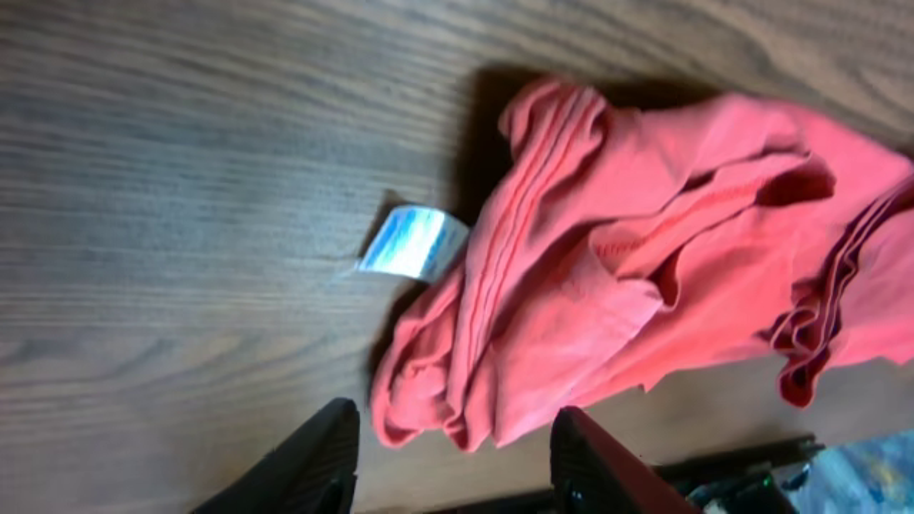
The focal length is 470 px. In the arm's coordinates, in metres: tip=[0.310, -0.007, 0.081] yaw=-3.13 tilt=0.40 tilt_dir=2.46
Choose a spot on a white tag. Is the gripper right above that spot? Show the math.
White tag: at (420, 237)
Where the gripper would land: (375, 190)
Offset right in the picture ≈ 0.014 m
Offset up in the picture ≈ -0.022 m
Picture right, in the arm's axes = (cos(yaw), sin(yaw)) = (cos(-3.13), sin(-3.13)) = (-1.000, -0.012)
Picture up, in the arm's axes = (-sin(yaw), cos(yaw)) = (0.012, -1.000)
Move = offset right × picture right + offset up × picture up = 0.014 × (-1.000, -0.012) + (-0.022) × (0.012, -1.000) = (-0.014, 0.022) m
Goal = tip + move = (0.310, -0.007) + (-0.014, 0.022) = (0.296, 0.015) m
Length of the move = √((-0.014)² + 0.022²) = 0.026 m
Lined up (within 0.02 m)? 0.026 ≥ 0.02, so no
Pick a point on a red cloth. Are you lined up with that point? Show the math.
Red cloth: at (664, 213)
Where the gripper would land: (375, 190)
Offset right in the picture ≈ 0.086 m
Offset up in the picture ≈ 0.003 m
Picture right, in the arm's axes = (cos(yaw), sin(yaw)) = (cos(-3.13), sin(-3.13)) = (-1.000, -0.012)
Picture up, in the arm's axes = (-sin(yaw), cos(yaw)) = (0.012, -1.000)
Move = offset right × picture right + offset up × picture up = 0.086 × (-1.000, -0.012) + 0.003 × (0.012, -1.000) = (-0.086, -0.004) m
Goal = tip + move = (0.310, -0.007) + (-0.086, -0.004) = (0.224, -0.011) m
Length of the move = √((-0.086)² + (-0.004)²) = 0.086 m
Lined up (within 0.02 m)? 0.086 ≥ 0.02, so no
